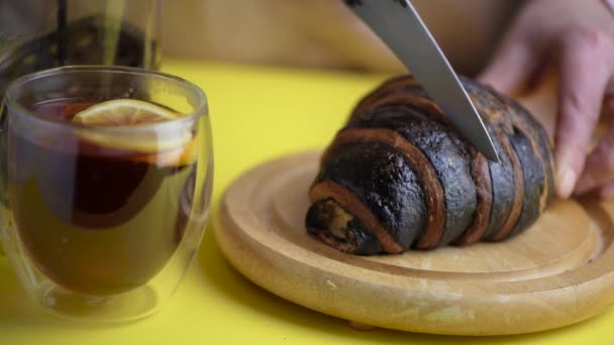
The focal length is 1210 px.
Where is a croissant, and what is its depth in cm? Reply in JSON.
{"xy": [428, 174], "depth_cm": 58.6}
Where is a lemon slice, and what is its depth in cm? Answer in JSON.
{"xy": [130, 119], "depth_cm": 52.7}
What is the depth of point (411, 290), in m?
0.549
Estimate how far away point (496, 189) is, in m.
0.595
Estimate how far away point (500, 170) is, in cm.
59.8
